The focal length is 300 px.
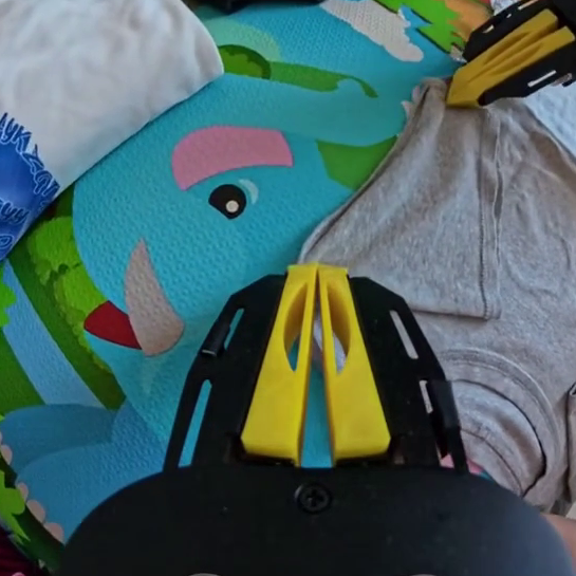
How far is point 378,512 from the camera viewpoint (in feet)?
0.146

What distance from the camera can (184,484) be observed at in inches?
2.02

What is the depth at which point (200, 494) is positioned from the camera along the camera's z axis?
0.050 metres

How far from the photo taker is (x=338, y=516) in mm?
45

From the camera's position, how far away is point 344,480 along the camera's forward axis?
0.050 meters

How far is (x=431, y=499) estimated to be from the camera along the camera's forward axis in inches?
1.74

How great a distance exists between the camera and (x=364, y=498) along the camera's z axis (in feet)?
0.154
